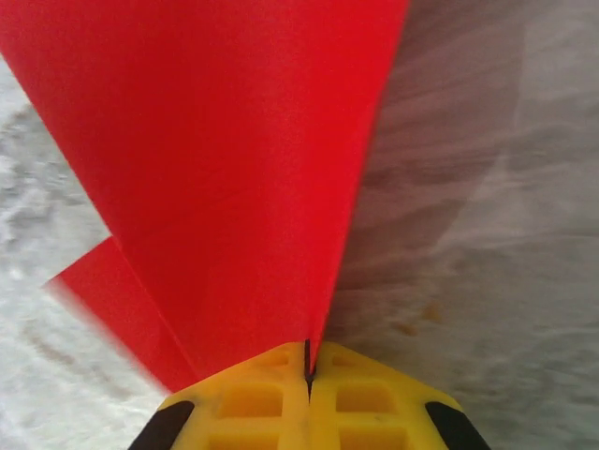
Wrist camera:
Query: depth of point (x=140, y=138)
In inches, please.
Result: 4.1
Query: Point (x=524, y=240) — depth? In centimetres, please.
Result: 6.8
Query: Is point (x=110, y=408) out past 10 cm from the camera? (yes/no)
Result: Yes.
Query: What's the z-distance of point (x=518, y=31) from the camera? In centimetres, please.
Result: 6.4
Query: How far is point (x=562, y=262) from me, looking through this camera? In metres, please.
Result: 0.065
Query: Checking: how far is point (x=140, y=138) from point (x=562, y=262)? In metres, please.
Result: 0.106
